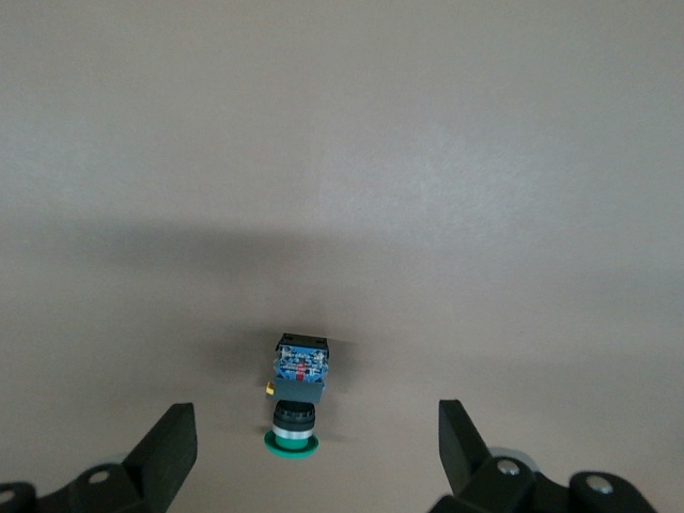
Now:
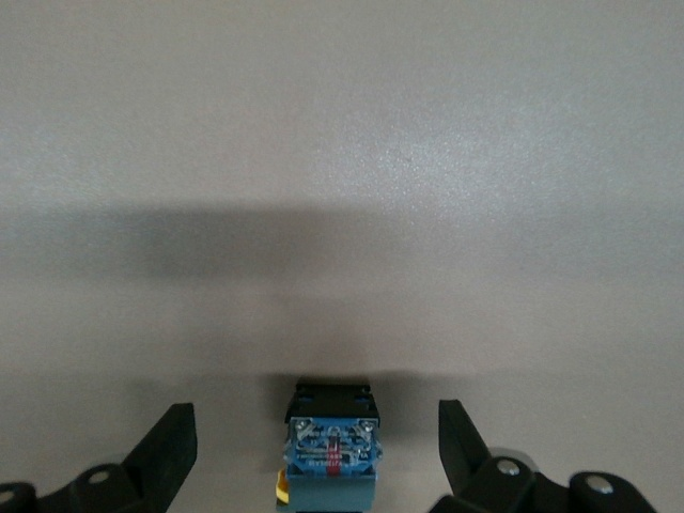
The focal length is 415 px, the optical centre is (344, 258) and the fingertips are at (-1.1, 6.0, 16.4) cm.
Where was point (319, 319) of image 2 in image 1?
[299, 295]
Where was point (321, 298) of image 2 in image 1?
[300, 283]
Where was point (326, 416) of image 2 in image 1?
[299, 346]
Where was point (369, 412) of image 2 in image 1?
[323, 347]
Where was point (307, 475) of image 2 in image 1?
[285, 378]
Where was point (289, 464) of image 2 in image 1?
[275, 371]
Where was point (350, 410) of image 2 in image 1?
[312, 345]
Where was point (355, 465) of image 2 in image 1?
[312, 375]
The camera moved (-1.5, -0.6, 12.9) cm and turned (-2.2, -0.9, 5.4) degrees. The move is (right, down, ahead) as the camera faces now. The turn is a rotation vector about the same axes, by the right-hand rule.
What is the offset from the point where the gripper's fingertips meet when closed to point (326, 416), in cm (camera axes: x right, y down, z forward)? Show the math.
In image 1: (299, 346)
Lens distortion: small
Corrected for the turn = (299, 346) rotated by (2.2, 0.9, -5.4) degrees = (314, 333)
Shift in y = 333 - 416 = -83 px
Pixels from centre = 333 - 258 = 75 px
Depth = (focal length * move down - pixels from centre * move ahead) / shift = (415 * (-0.6) - 75 * 12.9) / (-83) = (-249 - 967.5) / (-83) = -1216.5 / (-83) = 14.7 cm
Right of the camera = (x - centre x) * depth / focal length = (326 - 344) * 14.7 / 415 = -0.6 cm
Down from the camera = (y - centre y) * depth / focal length = (416 - 258) * 14.7 / 415 = 5.6 cm
From the fingertips = (right, down, depth) - fingertips = (-0.6, 5.6, 14.7) - (-1.1, 6.0, 16.4) = (0.5, -0.4, -1.7) cm
Is that point where the fingertips would close? yes
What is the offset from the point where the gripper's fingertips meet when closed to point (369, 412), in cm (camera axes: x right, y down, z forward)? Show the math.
In image 1: (323, 347)
Lens distortion: small
Corrected for the turn = (323, 347) rotated by (2.2, 0.9, -5.4) degrees = (337, 332)
Shift in y = 332 - 412 = -80 px
Pixels from centre = 332 - 258 = 74 px
Depth = (focal length * move down - pixels from centre * move ahead) / shift = (415 * (-0.6) - 74 * 12.9) / (-80) = (-249 - 954.6) / (-80) = -1203.6 / (-80) = 15.0 cm
Right of the camera = (x - centre x) * depth / focal length = (369 - 344) * 15.0 / 415 = 0.9 cm
Down from the camera = (y - centre y) * depth / focal length = (412 - 258) * 15.0 / 415 = 5.6 cm
From the fingertips = (right, down, depth) - fingertips = (0.9, 5.6, 15.0) - (-1.1, 6.0, 16.4) = (2.0, -0.4, -1.4) cm
Is that point where the fingertips would close? yes
